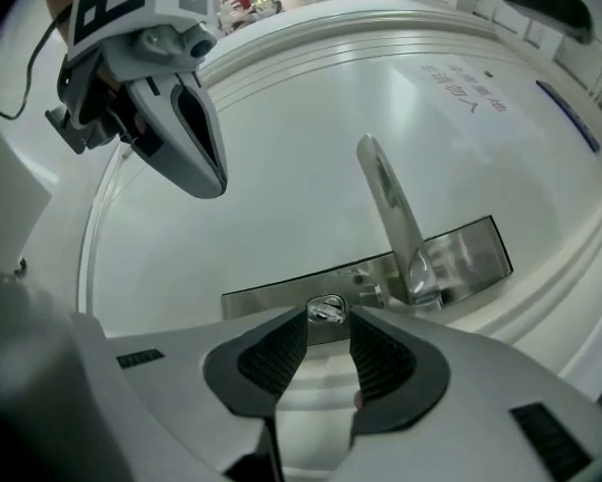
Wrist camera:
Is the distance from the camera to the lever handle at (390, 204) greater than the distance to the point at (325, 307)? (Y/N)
N

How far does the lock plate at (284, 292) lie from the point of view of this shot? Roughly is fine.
around 7 inches

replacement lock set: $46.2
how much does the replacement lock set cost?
the replacement lock set costs $46.2.

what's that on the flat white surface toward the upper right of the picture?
it's a notice with reddish chinese writing on it.

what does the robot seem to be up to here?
working on a door's lock or handle

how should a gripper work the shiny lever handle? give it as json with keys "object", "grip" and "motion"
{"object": "lever handle", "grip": "hold or hook it near the free end, away from the pivot", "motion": "turn it smoothly around its pivot and stop when it resists"}

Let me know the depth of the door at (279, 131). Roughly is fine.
around 10 inches

